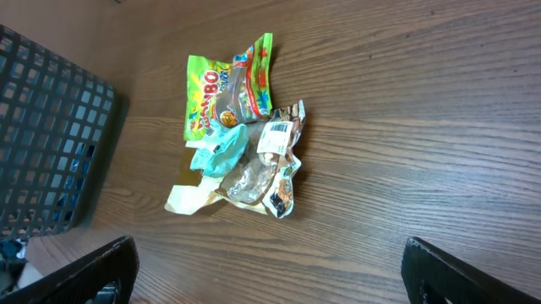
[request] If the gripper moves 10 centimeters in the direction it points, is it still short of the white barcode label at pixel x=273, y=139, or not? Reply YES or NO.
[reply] YES
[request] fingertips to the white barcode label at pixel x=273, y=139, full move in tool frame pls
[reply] right: 0.5 centimeters, down: 6.2 centimeters and forward: 25.4 centimeters
